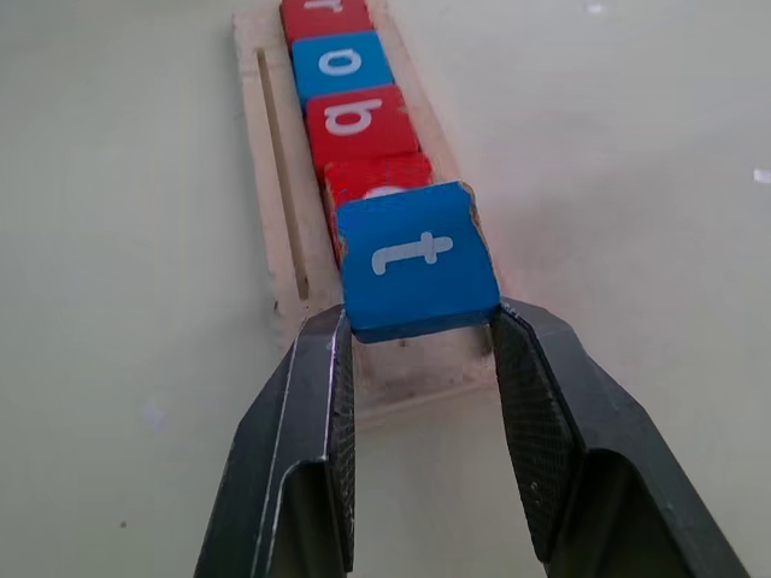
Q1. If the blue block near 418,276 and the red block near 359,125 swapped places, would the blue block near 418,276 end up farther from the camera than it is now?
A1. Yes

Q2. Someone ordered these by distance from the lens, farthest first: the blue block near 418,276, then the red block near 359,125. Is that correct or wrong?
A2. Wrong

